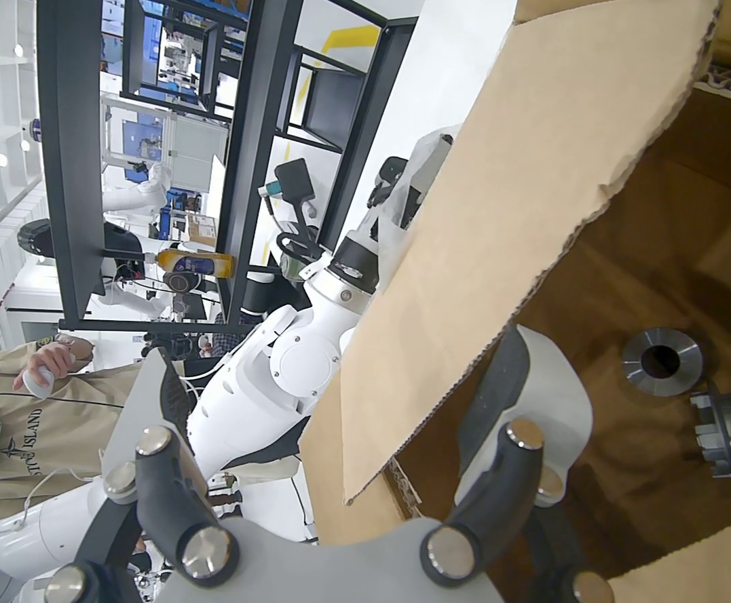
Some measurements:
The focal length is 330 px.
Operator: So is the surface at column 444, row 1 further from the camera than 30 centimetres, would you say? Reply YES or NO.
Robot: YES
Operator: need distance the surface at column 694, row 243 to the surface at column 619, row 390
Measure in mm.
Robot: approx. 112 millimetres
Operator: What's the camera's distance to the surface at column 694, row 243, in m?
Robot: approx. 0.215 metres
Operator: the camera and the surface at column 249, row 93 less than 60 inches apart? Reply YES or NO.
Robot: YES
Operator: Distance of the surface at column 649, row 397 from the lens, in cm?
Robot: approx. 22.6 centimetres
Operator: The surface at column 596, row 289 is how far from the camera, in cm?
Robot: approx. 25.8 centimetres
